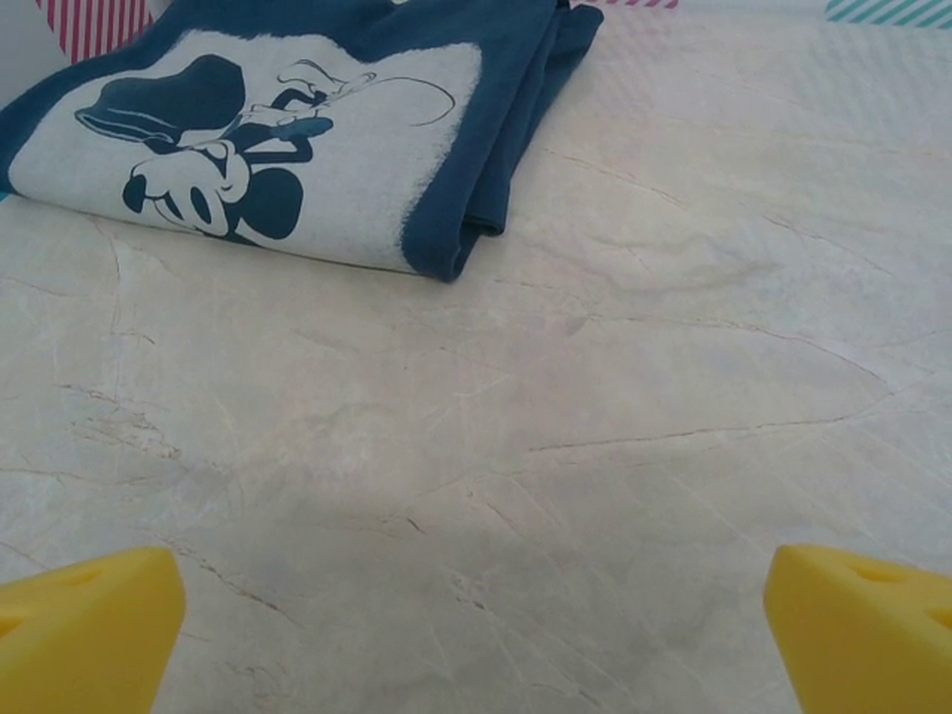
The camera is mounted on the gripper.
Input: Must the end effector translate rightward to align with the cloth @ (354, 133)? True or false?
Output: False
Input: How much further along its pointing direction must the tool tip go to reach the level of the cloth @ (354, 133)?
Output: 186mm ahead.
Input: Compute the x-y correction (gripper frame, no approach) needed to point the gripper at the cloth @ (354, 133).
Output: Go 46mm to the left and 51mm up.
